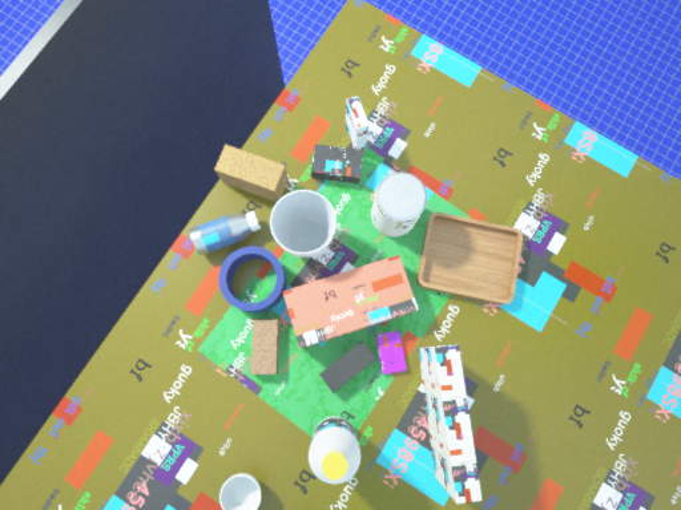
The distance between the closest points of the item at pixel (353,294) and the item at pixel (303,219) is 3.7 cm.
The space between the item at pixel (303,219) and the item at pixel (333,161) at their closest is 6.4 cm.
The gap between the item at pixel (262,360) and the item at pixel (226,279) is 1.1 cm.
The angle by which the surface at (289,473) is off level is 0 deg.
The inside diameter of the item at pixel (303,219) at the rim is 9.0 cm.
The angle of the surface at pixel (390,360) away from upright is 90 deg.
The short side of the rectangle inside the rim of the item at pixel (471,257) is 11.1 cm.
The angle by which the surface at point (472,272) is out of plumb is 90 deg.
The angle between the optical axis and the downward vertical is 11 deg.
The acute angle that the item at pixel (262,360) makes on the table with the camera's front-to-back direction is 2 deg.
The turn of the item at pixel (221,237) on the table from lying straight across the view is 21 deg.
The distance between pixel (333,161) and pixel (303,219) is 10.5 cm.
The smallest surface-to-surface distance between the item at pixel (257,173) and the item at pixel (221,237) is 3.2 cm.
